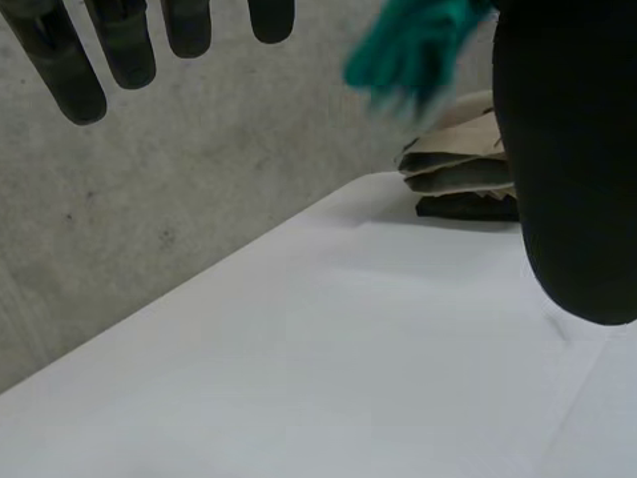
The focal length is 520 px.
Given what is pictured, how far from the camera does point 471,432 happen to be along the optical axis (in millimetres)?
336

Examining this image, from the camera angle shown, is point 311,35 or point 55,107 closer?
point 55,107

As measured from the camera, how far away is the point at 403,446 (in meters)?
0.339

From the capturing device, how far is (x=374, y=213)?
781 millimetres

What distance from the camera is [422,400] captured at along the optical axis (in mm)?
375

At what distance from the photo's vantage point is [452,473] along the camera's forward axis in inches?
12.18

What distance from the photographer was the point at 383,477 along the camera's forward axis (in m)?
0.320

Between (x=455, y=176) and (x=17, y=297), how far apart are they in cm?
52.7

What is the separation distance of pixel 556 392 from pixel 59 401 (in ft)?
1.515

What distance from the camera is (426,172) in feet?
2.073

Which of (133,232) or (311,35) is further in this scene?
(311,35)

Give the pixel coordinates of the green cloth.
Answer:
(414,27)

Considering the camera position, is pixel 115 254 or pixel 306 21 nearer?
pixel 115 254

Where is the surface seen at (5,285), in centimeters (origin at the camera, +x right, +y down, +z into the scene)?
(-36.1, 5.4, 57.9)

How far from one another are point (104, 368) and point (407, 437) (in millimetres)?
366

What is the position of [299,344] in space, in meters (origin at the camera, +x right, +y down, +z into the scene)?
(-0.018, 0.099, 0.491)

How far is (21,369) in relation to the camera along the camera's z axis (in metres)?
0.596

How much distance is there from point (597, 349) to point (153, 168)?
22.27 inches
